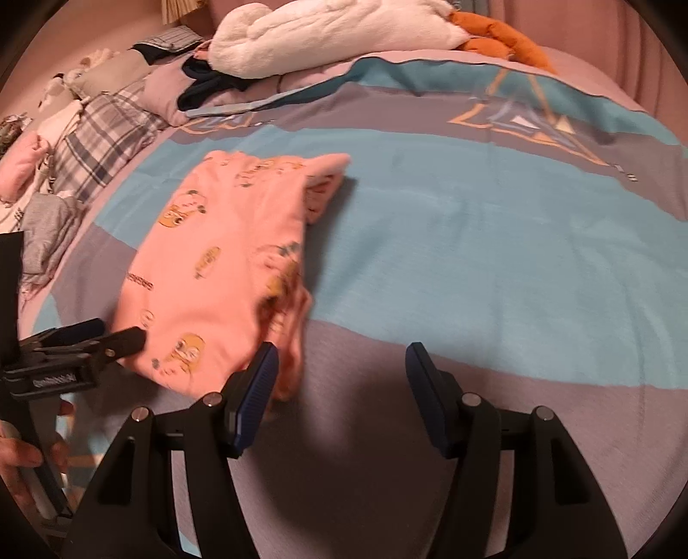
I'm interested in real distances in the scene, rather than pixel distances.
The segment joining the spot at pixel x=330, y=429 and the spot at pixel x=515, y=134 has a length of 37.0 cm.
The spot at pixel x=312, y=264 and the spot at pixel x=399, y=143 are 17.8 cm apart.
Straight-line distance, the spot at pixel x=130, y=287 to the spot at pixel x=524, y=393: 28.1 cm.
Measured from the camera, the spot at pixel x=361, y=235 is 18.5 cm away.
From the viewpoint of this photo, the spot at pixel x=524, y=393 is 10.3 cm away.
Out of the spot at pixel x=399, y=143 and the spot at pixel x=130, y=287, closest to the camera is the spot at pixel x=130, y=287.
